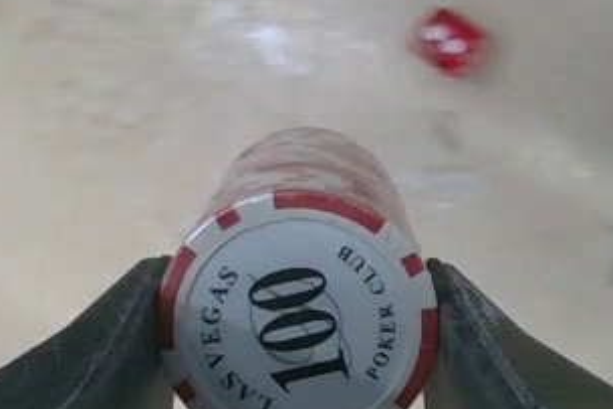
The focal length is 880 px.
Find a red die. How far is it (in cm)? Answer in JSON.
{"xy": [450, 41], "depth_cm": 27.5}
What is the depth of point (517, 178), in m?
0.288
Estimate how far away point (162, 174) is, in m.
0.329
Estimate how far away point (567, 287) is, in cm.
28.4
